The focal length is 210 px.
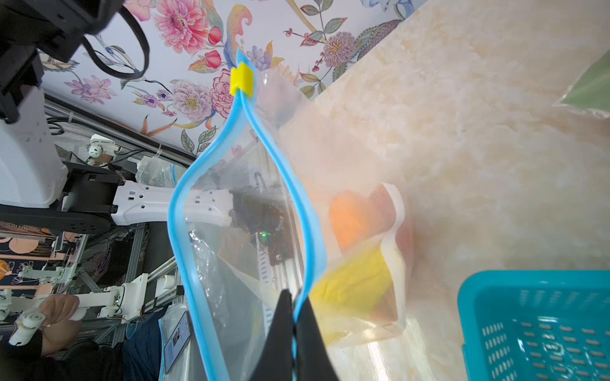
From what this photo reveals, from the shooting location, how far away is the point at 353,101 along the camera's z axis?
51.4cm

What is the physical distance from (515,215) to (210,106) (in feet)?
2.262

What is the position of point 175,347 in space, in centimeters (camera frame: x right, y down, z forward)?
(-39.9, 44.9, 66.1)

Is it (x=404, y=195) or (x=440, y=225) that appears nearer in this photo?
(x=440, y=225)

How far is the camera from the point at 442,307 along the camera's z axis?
12.34 inches

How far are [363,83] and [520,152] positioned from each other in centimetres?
32.3

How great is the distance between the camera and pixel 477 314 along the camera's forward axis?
217 millimetres

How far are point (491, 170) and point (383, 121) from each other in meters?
0.199

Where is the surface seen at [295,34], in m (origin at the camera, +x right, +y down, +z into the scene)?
(-0.024, -0.360, 0.514)

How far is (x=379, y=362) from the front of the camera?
1.126 ft

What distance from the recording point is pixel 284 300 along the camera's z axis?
8.6cm

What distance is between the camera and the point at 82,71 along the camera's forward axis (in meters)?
0.465

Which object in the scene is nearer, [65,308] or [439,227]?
[439,227]

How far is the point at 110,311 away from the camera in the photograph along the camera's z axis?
0.837 metres

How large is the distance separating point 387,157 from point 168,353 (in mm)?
841

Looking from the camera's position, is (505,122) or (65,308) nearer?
(505,122)

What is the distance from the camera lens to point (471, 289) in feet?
0.723

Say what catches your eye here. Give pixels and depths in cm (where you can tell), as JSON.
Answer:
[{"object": "orange mango", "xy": [352, 215]}, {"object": "teal perforated basket", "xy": [535, 324], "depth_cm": 25.8}, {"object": "yellow mango", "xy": [356, 280]}, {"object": "yellow slider", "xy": [241, 80]}]
